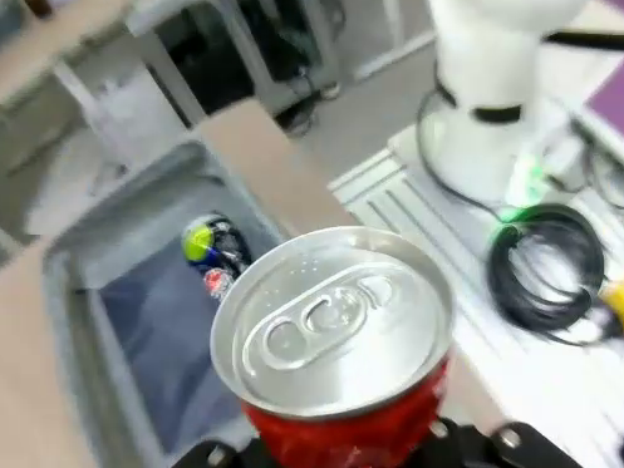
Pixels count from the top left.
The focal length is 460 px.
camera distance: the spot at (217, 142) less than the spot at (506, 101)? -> no
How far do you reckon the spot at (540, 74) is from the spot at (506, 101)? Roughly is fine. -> 23 centimetres
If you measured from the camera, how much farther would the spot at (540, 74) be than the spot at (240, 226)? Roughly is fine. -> 12 centimetres
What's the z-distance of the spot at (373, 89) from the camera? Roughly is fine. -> 186 centimetres
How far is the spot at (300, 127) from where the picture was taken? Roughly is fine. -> 183 centimetres
